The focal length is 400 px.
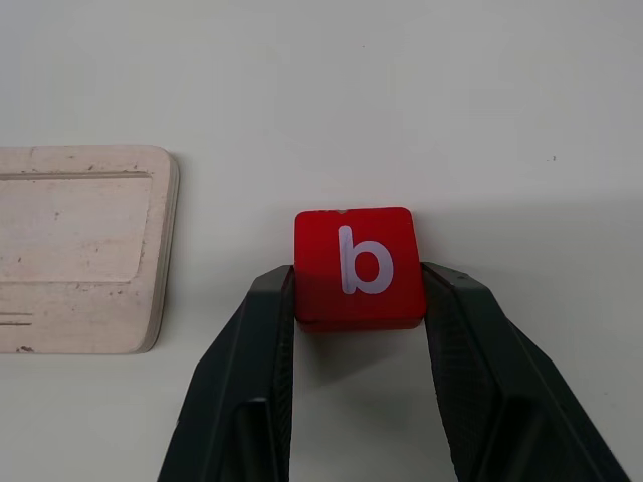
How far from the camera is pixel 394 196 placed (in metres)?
0.116

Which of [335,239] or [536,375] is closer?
[536,375]

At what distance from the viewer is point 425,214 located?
0.375ft

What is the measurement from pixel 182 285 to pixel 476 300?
7.3cm

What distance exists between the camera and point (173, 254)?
10.9 cm

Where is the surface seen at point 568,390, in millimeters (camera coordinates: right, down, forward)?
(39, 23, 61)

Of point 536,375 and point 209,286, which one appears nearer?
point 536,375

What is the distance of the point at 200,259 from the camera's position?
10.8cm

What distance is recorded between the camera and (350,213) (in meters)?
0.098

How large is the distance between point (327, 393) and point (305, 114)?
0.082m

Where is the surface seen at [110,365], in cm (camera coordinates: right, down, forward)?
(-5.3, 3.2, 10.1)

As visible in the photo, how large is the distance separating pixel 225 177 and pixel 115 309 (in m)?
0.047

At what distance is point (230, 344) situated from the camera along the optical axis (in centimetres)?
6.7

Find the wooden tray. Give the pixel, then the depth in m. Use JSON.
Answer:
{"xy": [81, 252], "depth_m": 0.106}

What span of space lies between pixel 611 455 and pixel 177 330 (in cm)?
9.1

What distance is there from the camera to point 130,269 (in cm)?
10.3

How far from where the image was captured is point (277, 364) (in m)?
0.065
